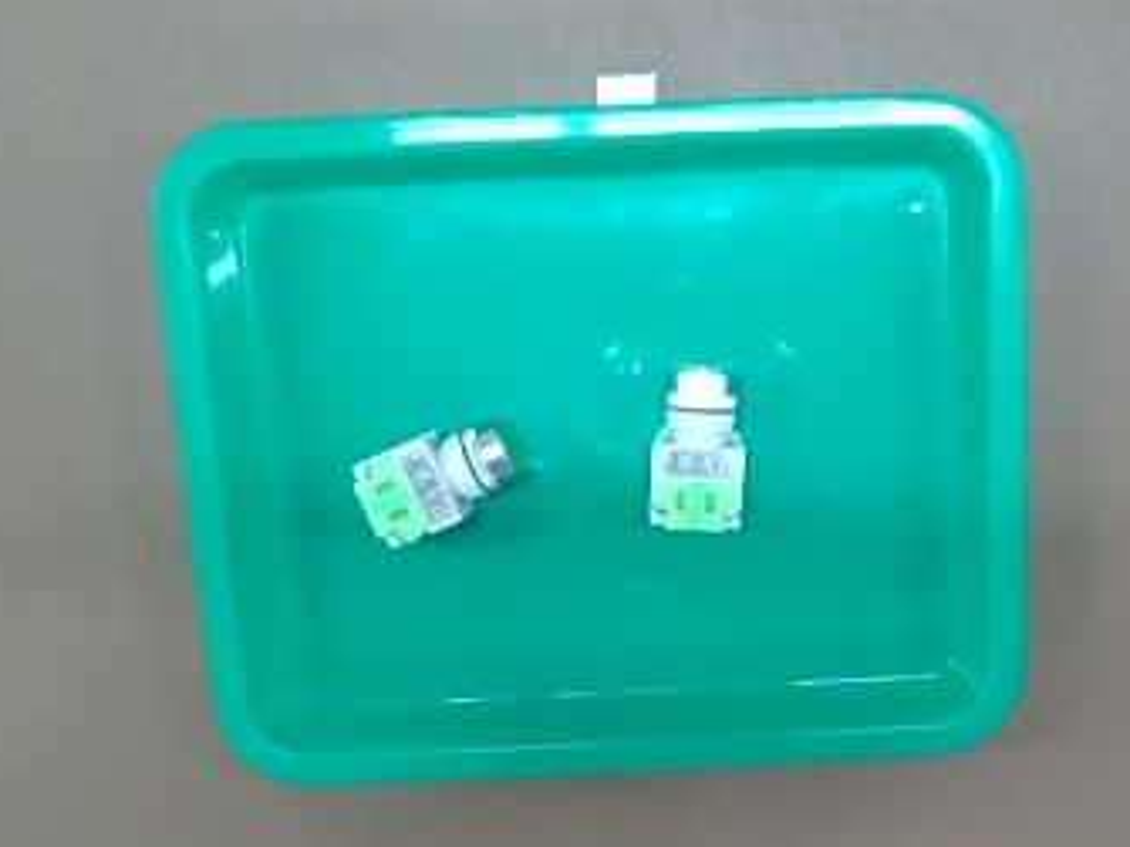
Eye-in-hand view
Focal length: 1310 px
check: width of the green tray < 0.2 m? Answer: No.
